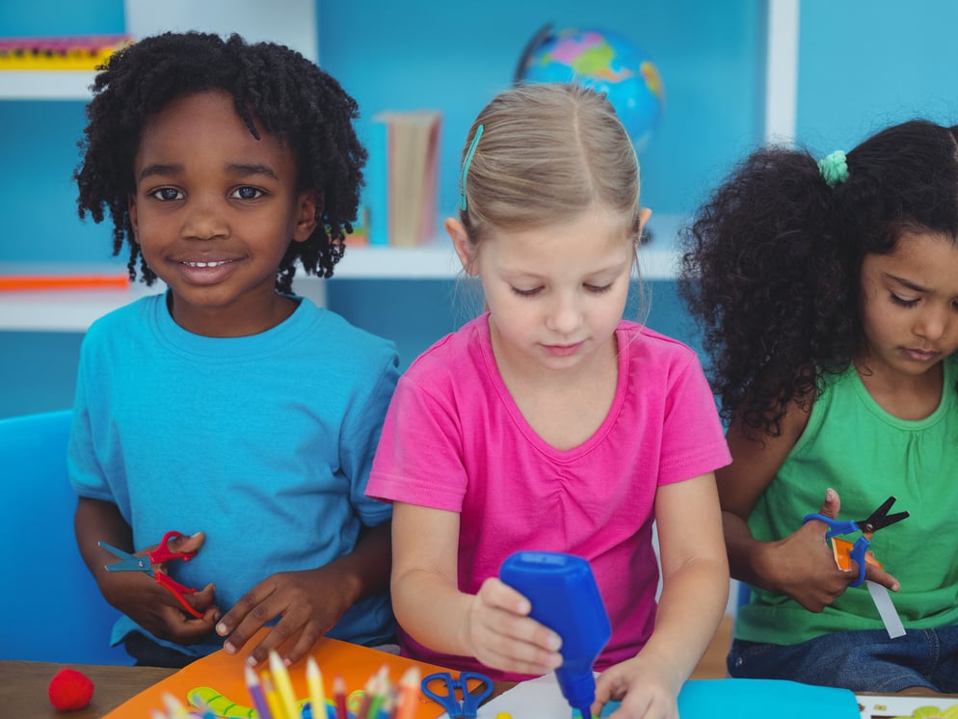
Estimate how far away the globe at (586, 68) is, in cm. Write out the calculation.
Endpoints: (526, 44), (661, 117)
Actual size ≈ 26.8 cm
Apparent size = sqrt((661 - 526)^2 + (117 - 44)^2) = 153 px
Focal length ≈ 1060 px
Depth = focal length * actual size / apparent size = 1060 * 26.8 / 153 = 185.7 cm
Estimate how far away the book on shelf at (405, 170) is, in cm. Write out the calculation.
Endpoints: (405, 112), (405, 247)
Actual size ≈ 23.3 cm
Apparent size = 247 - 112 = 135 px
Depth = focal length * actual size / apparent size = 1060 * 23.3 / 135 = 182.9 cm
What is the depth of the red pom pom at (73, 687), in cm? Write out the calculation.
Endpoints: (47, 689), (94, 689)
Actual size ≈ 3.3 cm
Apparent size = 94 - 47 = 47 px
Depth = focal length * actual size / apparent size = 1060 * 3.3 / 47 = 74.4 cm
